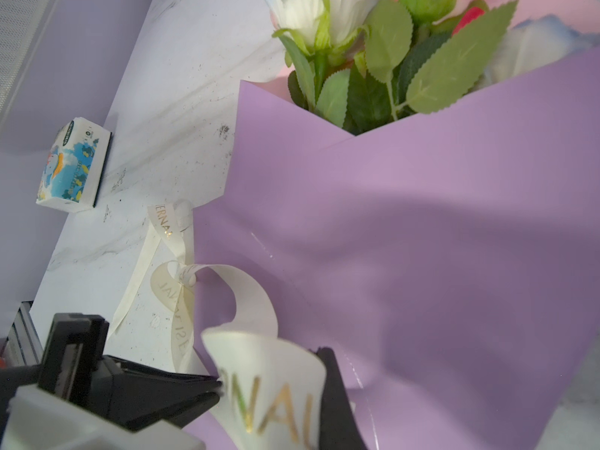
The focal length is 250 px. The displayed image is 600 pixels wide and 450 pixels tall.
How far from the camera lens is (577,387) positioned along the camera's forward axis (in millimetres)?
111

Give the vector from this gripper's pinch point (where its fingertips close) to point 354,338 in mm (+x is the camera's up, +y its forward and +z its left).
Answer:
(-10, 42, -26)

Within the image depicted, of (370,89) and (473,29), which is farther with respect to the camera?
(370,89)

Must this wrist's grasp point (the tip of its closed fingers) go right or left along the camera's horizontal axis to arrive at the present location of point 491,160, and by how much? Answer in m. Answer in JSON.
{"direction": "right", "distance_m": 0.077}

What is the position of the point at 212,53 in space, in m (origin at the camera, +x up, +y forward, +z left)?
(0.227, 0.358, 0.123)

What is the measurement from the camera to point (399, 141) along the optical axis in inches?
4.84

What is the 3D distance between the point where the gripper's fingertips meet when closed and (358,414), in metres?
0.067

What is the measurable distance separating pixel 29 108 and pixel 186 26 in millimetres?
335

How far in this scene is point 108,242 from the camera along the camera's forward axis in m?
0.406

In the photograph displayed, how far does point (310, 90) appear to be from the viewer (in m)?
0.165

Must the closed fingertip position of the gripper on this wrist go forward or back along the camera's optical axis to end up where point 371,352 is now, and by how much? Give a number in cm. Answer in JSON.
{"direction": "forward", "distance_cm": 3.8}

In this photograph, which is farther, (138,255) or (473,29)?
(138,255)

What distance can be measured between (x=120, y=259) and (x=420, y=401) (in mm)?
403

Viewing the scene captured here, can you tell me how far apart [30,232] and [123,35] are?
1.400ft

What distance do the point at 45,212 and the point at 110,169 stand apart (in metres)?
0.206

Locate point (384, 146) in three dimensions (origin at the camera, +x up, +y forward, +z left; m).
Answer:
(0.038, 0.127, -0.044)

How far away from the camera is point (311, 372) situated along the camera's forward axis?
7.9 cm

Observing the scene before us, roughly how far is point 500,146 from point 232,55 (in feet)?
1.101

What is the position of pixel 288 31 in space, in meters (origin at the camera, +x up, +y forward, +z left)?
(0.114, 0.157, 0.007)

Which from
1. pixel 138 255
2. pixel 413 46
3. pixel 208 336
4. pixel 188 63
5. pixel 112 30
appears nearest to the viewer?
pixel 208 336

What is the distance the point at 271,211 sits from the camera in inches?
6.82

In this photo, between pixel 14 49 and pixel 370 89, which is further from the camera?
pixel 14 49

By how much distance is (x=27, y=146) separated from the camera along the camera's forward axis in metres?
0.501

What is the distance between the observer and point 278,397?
0.234ft

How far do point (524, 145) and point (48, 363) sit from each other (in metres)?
0.224

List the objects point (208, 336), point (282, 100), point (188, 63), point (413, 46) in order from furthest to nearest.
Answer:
point (188, 63)
point (282, 100)
point (413, 46)
point (208, 336)

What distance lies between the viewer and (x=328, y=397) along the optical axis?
0.070 m
